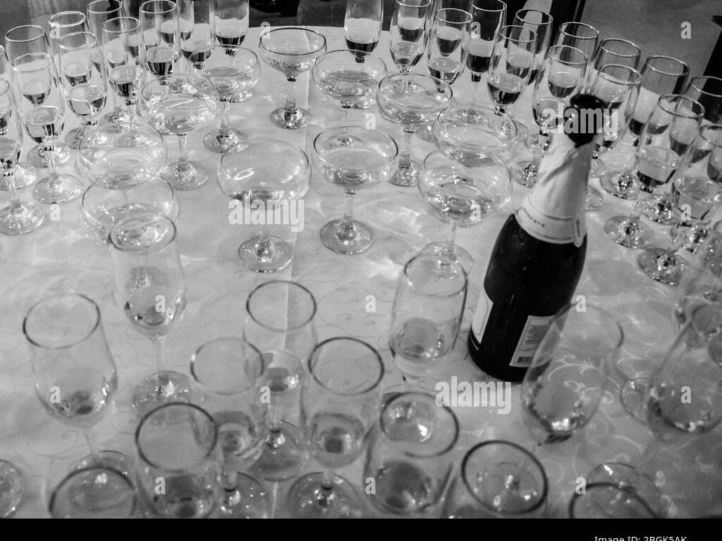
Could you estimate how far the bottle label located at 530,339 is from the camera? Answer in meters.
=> 0.894 meters.
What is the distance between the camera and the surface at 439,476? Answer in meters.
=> 0.711 meters.
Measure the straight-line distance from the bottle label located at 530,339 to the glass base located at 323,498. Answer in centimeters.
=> 25.3 centimeters.
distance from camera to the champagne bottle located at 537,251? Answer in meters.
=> 0.910 meters.
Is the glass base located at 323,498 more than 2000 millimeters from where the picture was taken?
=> No.
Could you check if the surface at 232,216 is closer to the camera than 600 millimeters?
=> No.
